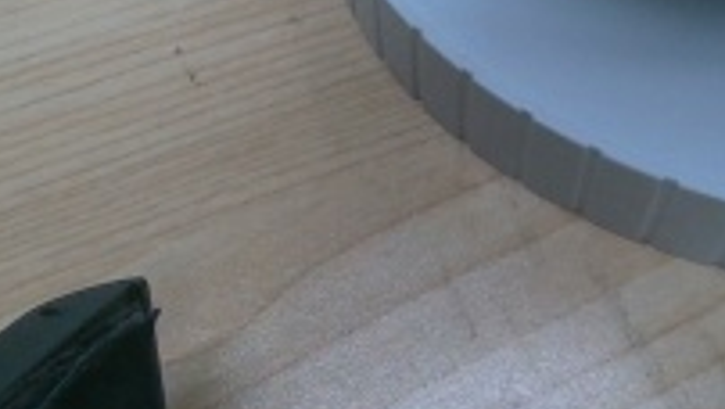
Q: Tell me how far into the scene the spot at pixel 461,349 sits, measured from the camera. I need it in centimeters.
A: ~13.3 centimeters.
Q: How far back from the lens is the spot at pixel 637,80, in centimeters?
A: ~14.3 centimeters.
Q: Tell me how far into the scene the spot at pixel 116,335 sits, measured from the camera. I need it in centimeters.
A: ~8.5 centimeters.
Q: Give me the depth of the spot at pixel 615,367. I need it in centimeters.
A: ~12.9 centimeters.
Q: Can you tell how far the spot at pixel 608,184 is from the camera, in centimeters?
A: ~13.4 centimeters.
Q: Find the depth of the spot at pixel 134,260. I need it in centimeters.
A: ~14.9 centimeters.
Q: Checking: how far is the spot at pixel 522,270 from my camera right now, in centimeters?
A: ~14.0 centimeters.
